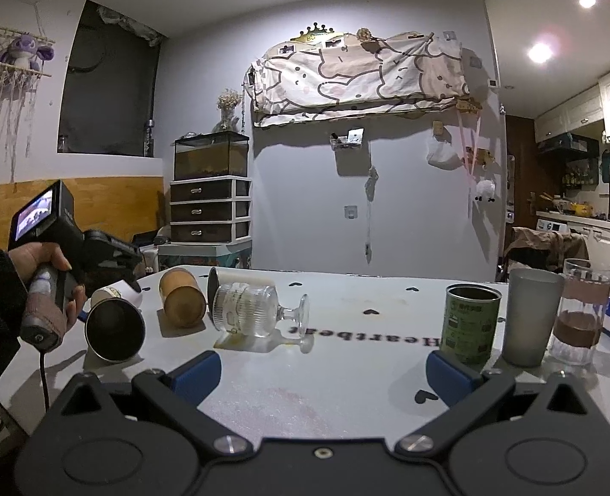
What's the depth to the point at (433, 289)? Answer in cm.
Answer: 63.4
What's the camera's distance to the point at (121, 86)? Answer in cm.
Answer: 132.9
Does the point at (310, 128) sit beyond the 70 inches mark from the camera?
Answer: no
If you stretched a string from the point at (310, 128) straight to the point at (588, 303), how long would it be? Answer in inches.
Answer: 50.2
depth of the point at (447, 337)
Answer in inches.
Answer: 13.9
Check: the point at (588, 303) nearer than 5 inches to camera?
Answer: no
